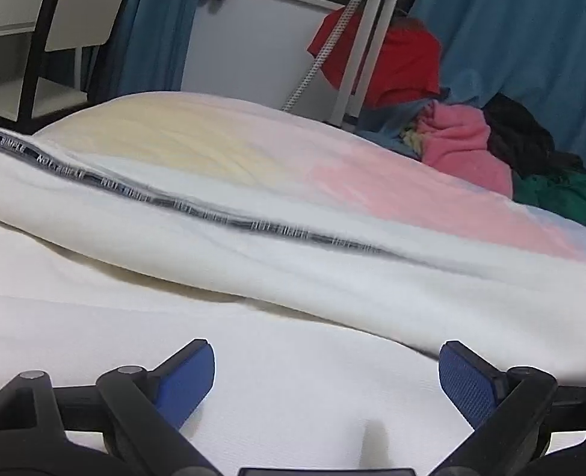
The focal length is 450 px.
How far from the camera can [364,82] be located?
1.27 m

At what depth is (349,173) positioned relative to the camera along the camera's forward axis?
525 mm

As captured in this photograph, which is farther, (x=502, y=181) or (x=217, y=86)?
(x=217, y=86)

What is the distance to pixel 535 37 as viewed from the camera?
54.49 inches

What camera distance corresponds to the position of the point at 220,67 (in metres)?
1.69

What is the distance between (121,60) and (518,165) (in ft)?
4.96

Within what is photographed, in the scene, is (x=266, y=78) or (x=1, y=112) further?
(x=266, y=78)

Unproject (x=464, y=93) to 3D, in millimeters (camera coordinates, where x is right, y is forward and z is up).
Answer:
(603, 1459, 518)

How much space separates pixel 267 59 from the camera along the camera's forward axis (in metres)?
1.64

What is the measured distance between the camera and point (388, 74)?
1264 millimetres

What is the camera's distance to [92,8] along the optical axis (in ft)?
3.55

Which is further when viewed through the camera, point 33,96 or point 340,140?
point 33,96

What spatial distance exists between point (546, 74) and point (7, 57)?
215.3 centimetres

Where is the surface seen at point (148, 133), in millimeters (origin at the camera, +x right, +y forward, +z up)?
(-159, 466, 113)

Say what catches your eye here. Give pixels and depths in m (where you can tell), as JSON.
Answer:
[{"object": "pastel bed", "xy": [336, 175], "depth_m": 0.513}, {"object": "white garment", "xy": [264, 265]}]

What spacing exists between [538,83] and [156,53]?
1488 millimetres

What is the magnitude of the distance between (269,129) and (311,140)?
0.06 meters

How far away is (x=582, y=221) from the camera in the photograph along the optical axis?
108.8cm
